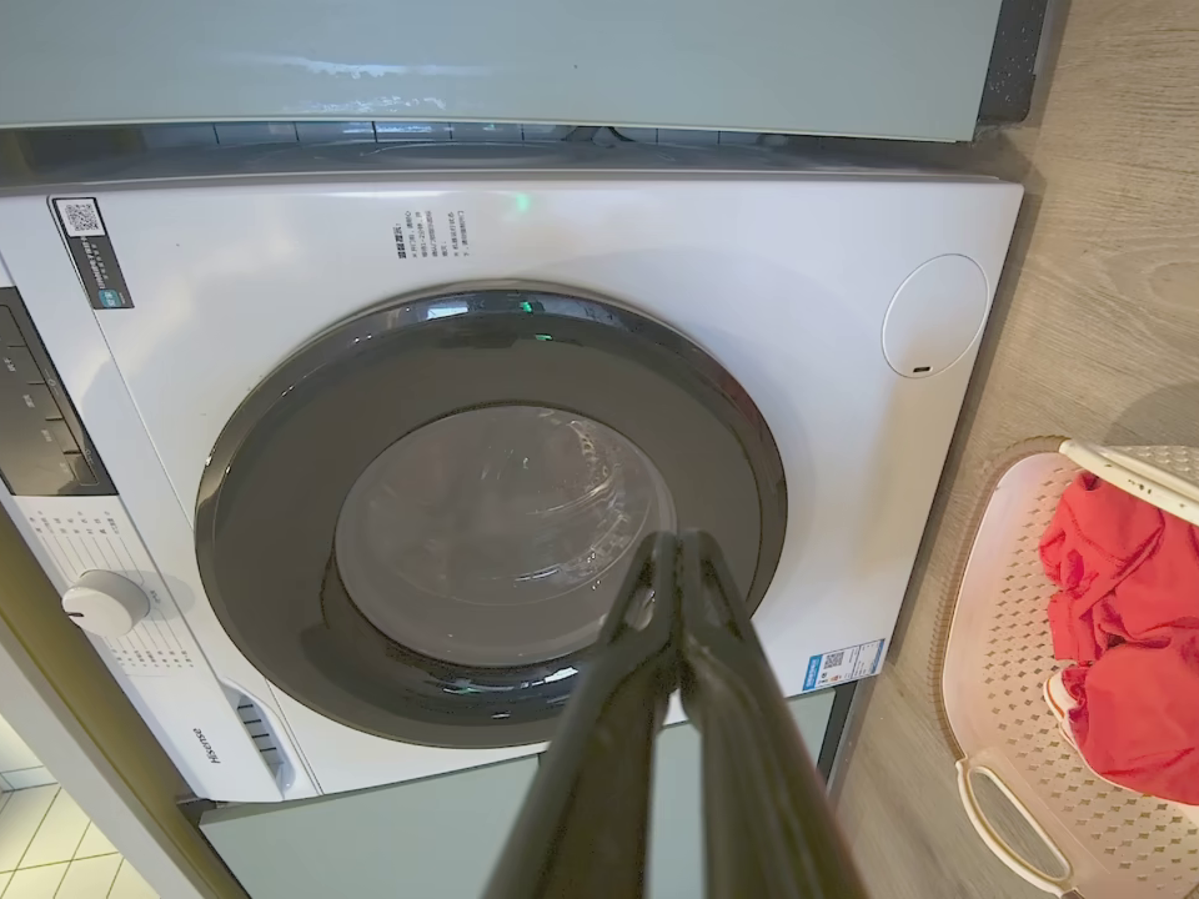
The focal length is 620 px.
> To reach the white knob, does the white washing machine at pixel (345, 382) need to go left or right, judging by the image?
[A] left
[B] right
A
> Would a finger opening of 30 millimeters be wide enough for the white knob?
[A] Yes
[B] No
B
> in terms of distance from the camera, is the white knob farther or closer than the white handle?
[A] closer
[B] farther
B
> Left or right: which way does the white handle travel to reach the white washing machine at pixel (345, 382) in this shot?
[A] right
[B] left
B
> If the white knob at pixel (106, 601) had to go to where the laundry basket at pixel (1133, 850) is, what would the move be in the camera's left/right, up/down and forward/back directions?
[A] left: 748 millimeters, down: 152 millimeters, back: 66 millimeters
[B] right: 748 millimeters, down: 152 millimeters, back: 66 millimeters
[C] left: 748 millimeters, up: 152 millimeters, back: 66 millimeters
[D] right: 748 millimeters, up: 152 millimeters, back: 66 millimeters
B
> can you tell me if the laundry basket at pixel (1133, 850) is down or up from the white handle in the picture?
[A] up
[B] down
B
